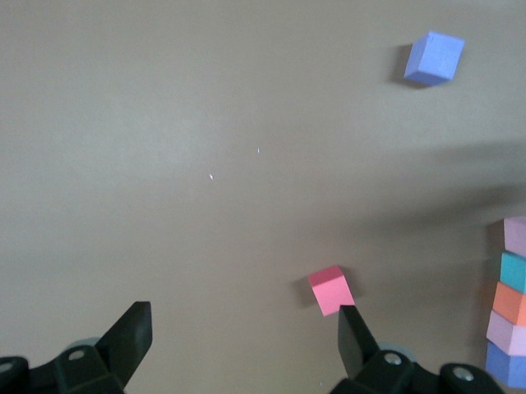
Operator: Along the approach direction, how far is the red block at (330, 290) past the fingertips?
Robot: 0.391 meters
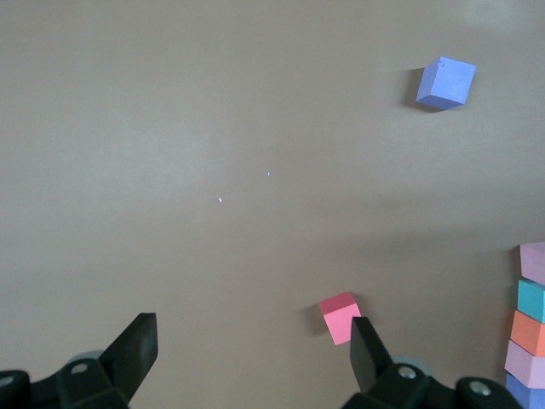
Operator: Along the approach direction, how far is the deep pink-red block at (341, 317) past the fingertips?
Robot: 0.388 meters
